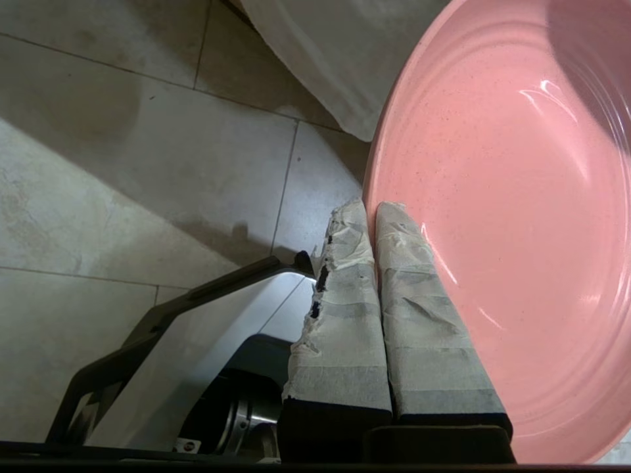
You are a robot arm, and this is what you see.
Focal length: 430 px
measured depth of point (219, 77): 702 millimeters
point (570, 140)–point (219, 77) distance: 618 millimeters
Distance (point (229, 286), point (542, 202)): 419 millimeters
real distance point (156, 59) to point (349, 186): 383 millimeters
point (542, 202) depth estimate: 188 millimeters
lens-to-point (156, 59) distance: 669 millimeters
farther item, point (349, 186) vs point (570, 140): point (349, 186)
